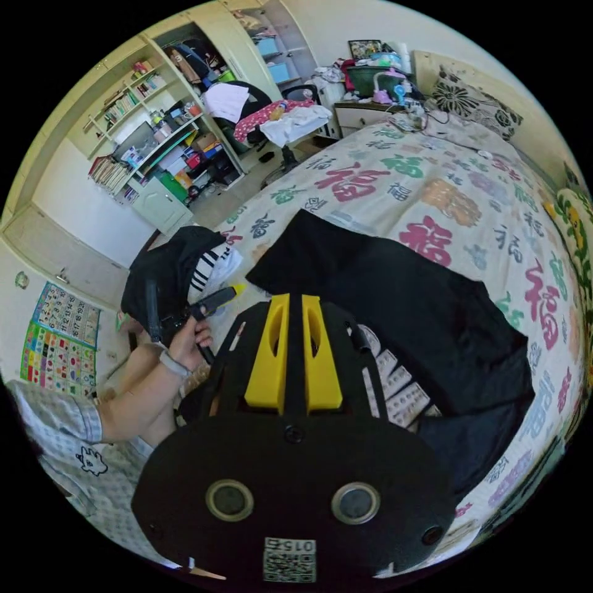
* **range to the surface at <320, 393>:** 61 millimetres
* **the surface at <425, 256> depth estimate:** 254 millimetres
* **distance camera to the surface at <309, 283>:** 302 millimetres
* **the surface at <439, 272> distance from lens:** 232 millimetres
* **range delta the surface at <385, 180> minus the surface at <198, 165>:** -1049 millimetres
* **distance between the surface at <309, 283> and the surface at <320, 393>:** 250 millimetres
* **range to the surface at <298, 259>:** 326 millimetres
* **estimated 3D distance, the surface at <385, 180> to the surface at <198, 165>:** 2051 millimetres
